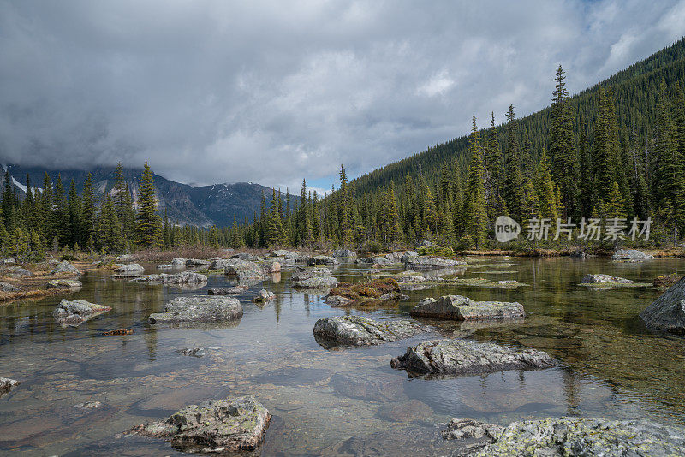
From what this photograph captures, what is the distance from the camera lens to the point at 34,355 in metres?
8.75

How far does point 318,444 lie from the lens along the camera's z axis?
4582 millimetres

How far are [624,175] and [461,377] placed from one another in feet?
250

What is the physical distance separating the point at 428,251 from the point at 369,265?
1188cm

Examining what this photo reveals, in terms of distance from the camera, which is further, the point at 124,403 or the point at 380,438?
the point at 124,403

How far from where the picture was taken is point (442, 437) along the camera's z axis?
4.63 m

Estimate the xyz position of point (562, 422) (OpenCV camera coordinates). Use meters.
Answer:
(2.53, 2.23, 4.04)

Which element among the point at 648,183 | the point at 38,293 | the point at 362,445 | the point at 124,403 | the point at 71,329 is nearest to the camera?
the point at 362,445

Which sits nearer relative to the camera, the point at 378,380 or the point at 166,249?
the point at 378,380

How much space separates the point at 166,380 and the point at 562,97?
7639cm

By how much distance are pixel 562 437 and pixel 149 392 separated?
6.43 metres

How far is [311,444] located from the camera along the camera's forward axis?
180 inches

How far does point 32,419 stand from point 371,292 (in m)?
14.3

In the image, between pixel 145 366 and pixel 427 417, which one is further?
pixel 145 366

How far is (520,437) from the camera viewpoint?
12.6 feet

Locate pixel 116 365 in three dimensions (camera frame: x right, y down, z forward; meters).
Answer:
(-5.12, 3.09, 7.95)

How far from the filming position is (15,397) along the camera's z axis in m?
6.14

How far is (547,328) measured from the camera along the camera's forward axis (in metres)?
10.6

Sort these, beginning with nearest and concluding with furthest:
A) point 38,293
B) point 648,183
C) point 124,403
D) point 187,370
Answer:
point 124,403 < point 187,370 < point 38,293 < point 648,183

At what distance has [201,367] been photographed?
777cm

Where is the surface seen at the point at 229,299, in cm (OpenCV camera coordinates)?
(-468, 294, 1462)

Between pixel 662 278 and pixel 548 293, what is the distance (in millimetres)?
7355

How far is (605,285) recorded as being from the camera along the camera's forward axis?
18.8 metres
